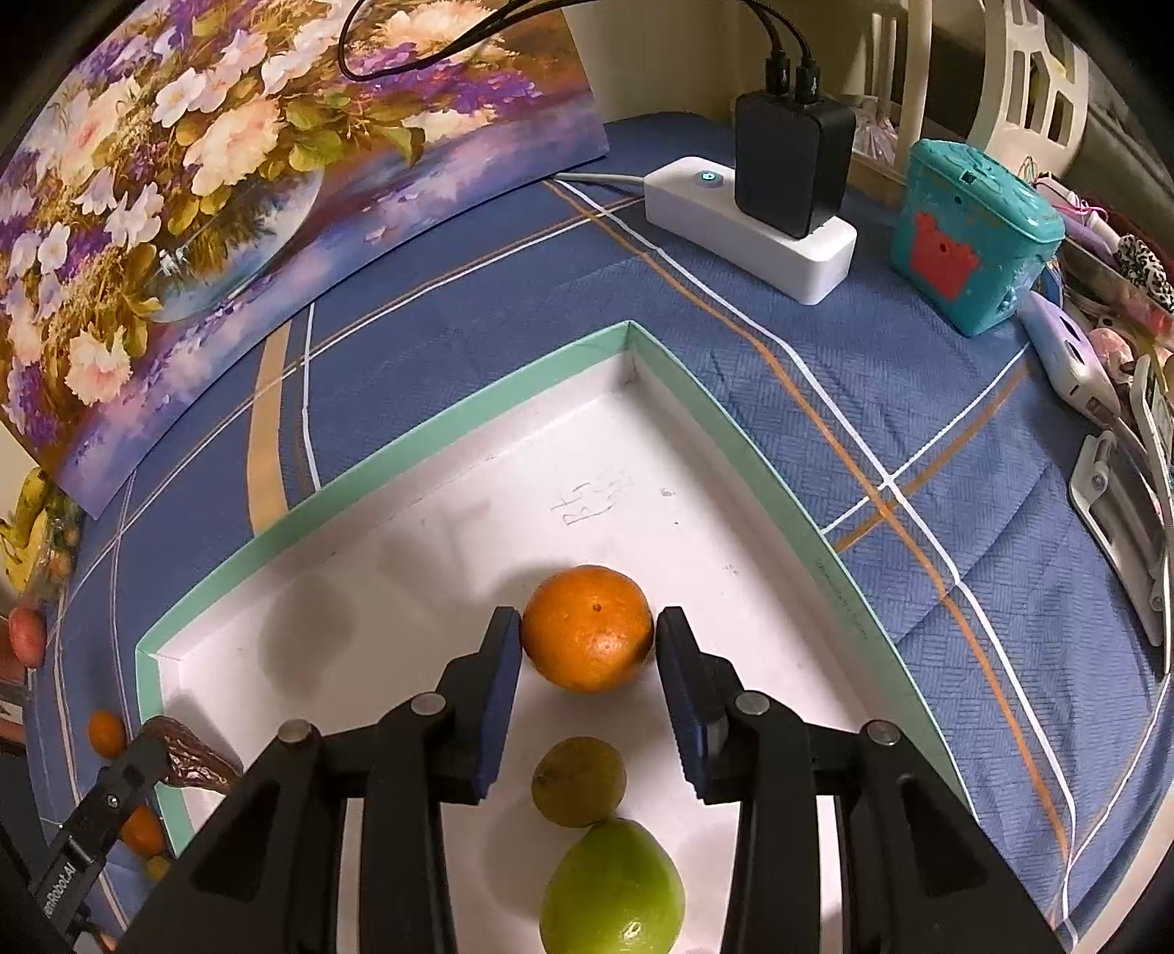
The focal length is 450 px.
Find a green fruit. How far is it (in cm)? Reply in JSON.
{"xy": [613, 887], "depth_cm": 7.8}
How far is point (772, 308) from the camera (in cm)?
18.5
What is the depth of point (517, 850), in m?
0.112
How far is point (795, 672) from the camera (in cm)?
12.2
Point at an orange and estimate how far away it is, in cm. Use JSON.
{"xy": [587, 627], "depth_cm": 11.2}
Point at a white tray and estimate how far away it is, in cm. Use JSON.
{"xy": [219, 579], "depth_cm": 14.7}
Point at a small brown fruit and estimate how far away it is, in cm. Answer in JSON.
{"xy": [579, 780], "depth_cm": 10.1}
